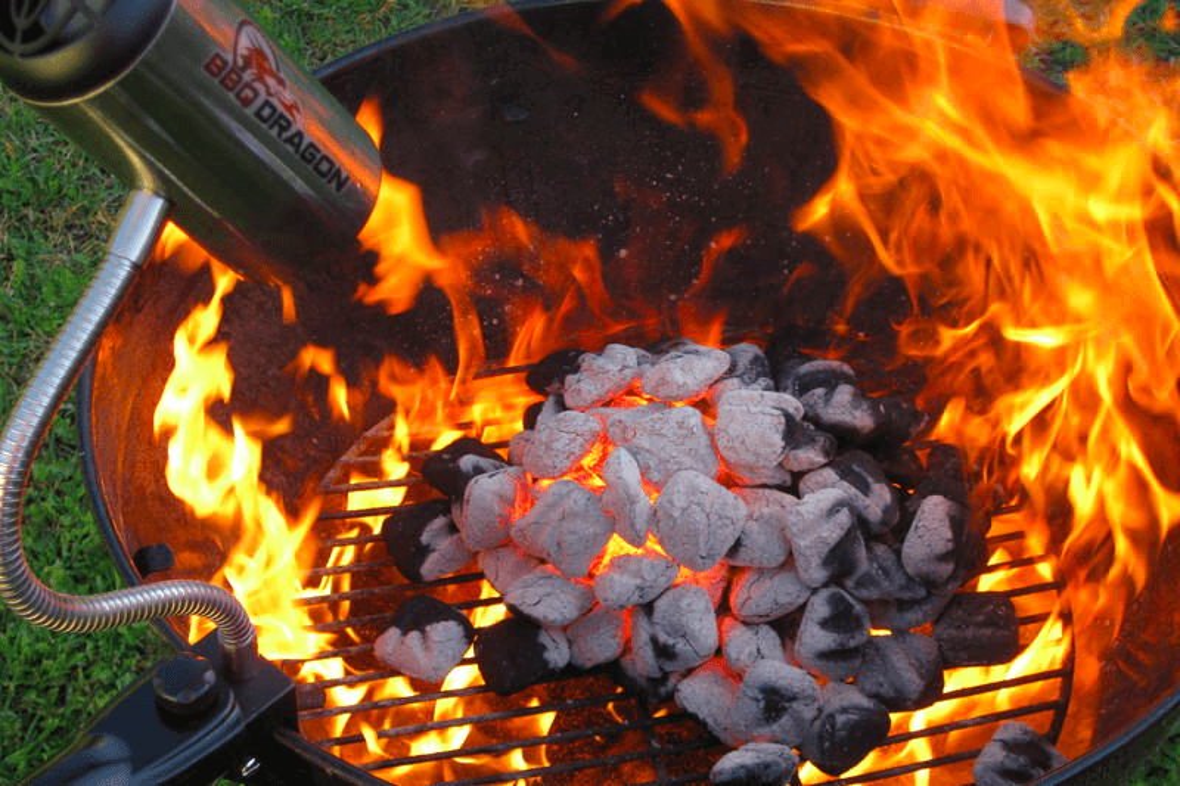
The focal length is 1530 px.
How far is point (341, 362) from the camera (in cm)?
93.8
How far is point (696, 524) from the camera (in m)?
0.802
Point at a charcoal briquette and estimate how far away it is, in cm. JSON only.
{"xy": [825, 537], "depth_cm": 80.0}
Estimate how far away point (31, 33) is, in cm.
61.5
